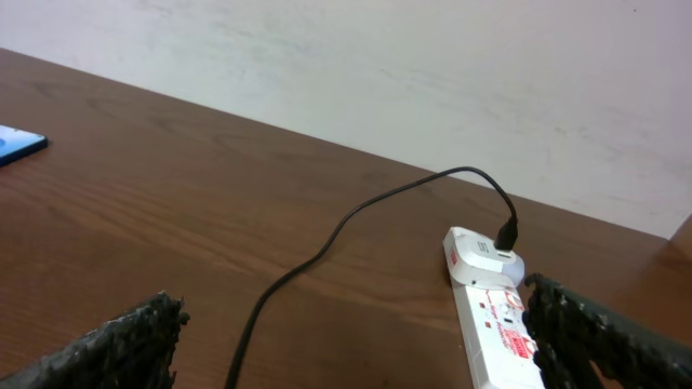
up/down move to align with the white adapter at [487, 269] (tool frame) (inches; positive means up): -5.2
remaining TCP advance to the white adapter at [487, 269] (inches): 7.8
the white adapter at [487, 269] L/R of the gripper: right
